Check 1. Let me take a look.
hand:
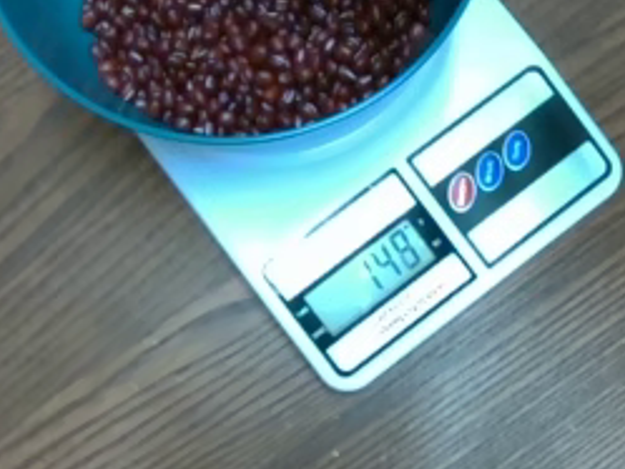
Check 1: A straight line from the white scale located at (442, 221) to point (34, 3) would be 170 mm long.
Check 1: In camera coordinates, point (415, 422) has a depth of 333 mm.
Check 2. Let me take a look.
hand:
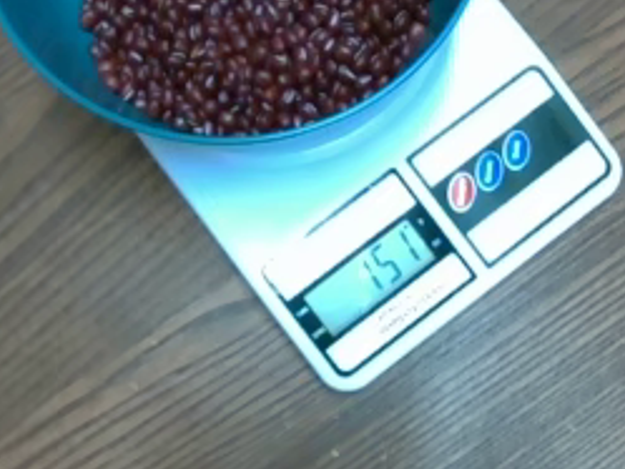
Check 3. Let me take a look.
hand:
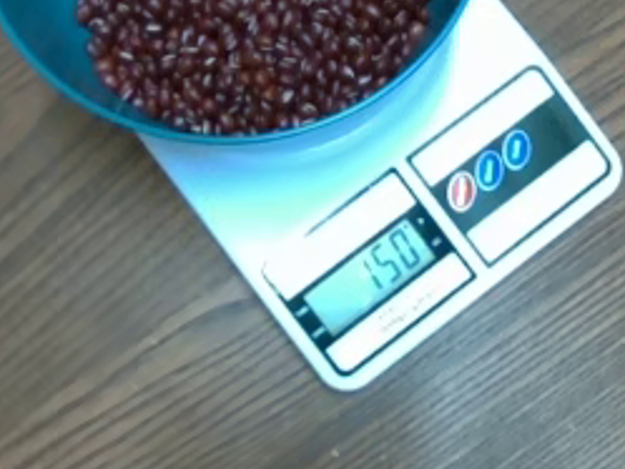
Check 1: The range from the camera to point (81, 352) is 348 mm.
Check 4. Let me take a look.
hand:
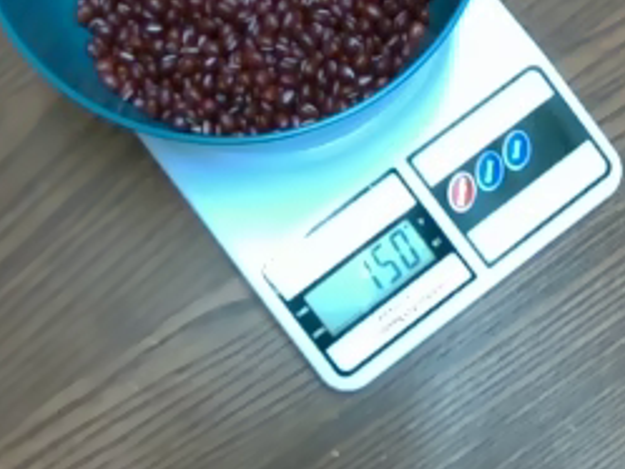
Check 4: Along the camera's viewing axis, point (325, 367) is 324 mm out.
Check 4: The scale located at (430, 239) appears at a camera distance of 329 mm.
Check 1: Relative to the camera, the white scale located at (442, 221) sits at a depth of 329 mm.
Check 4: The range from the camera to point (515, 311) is 338 mm.
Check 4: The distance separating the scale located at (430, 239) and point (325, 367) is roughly 67 mm.
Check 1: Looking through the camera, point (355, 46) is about 299 mm away.
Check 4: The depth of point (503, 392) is 333 mm.
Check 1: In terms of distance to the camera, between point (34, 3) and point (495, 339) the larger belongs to point (495, 339).
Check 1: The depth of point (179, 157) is 338 mm.
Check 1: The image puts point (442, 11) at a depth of 296 mm.
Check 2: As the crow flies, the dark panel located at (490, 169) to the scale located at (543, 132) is 27 mm.
